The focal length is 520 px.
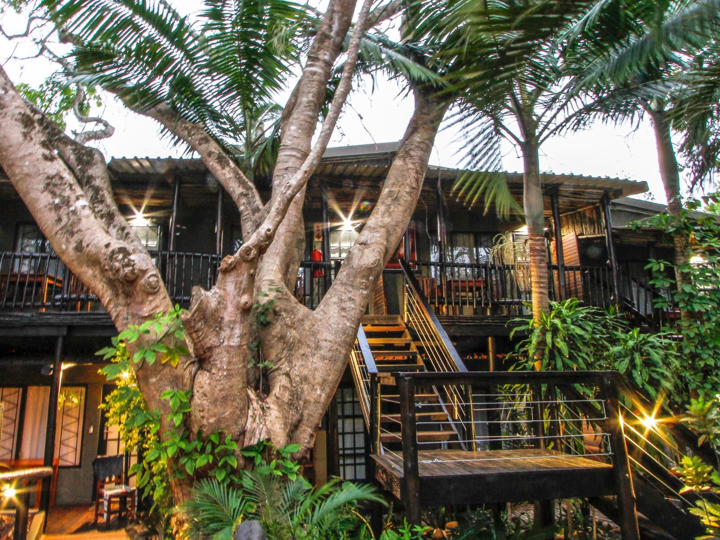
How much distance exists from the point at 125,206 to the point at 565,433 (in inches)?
340

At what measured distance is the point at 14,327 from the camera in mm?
6887

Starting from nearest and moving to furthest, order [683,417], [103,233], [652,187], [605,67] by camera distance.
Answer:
1. [103,233]
2. [683,417]
3. [605,67]
4. [652,187]

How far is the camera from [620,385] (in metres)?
4.09

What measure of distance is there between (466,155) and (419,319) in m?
2.57

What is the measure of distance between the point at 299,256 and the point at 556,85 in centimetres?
331

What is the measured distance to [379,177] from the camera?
9.19m

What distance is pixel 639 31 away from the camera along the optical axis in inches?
187

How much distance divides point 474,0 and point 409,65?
1620mm

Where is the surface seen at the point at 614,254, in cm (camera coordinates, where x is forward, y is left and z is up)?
(932, -454, 28)

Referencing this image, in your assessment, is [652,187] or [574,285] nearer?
[574,285]

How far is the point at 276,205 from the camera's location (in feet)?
11.9

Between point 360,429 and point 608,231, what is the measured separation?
572 centimetres

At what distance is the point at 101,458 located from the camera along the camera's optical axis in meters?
8.41

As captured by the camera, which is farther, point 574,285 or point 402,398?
point 574,285

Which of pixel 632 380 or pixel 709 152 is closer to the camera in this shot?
pixel 632 380

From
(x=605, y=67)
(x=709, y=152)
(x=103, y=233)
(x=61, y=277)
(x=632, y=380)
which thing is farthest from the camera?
(x=61, y=277)

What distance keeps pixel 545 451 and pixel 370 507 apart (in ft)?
5.29

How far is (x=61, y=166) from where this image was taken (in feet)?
12.1

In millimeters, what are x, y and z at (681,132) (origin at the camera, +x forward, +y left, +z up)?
(7984, -4907, 2091)

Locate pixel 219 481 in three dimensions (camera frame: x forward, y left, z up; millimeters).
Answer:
(3174, 850, -1282)

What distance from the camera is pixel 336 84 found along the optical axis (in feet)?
19.8

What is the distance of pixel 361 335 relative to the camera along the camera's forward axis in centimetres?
588
